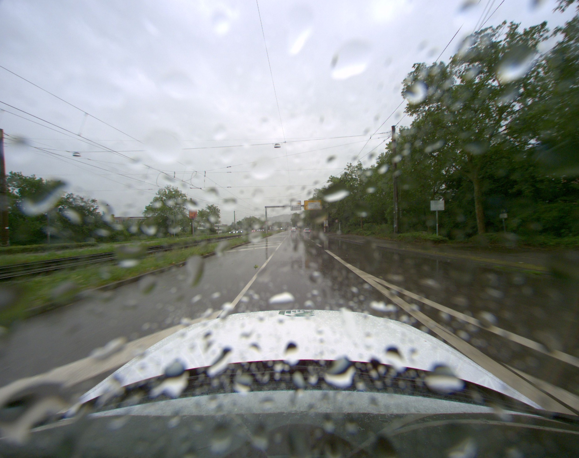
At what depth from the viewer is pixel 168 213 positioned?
179 ft

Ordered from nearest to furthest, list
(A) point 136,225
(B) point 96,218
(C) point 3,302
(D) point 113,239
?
1. (C) point 3,302
2. (B) point 96,218
3. (D) point 113,239
4. (A) point 136,225

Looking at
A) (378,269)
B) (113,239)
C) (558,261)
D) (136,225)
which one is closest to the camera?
(378,269)

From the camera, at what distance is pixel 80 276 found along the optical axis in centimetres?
523

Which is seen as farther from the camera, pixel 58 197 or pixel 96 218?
pixel 96 218

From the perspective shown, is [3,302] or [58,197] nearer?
[3,302]

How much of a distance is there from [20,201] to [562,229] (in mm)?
63359

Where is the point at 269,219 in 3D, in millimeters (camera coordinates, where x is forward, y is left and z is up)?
(46469, 5200, 1851)

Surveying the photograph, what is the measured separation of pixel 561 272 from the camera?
6.72 meters

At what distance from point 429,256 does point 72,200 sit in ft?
178

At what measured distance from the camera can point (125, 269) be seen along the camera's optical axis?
6.65 meters

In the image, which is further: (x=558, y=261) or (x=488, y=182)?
(x=488, y=182)

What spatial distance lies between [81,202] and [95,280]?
49.1 metres

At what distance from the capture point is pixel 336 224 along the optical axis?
46255 mm

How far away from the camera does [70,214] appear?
3954 centimetres

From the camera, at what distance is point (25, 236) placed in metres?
31.7

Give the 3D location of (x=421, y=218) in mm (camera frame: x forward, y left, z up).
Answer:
(35293, -20905, 1485)

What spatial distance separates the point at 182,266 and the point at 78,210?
4674 centimetres

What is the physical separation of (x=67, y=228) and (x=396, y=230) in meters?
54.6

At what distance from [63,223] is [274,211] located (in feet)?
115

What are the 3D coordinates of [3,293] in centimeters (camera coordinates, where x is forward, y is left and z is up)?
(451, 604, -134)

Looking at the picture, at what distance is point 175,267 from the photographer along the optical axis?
856 cm

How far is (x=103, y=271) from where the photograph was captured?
6.28m
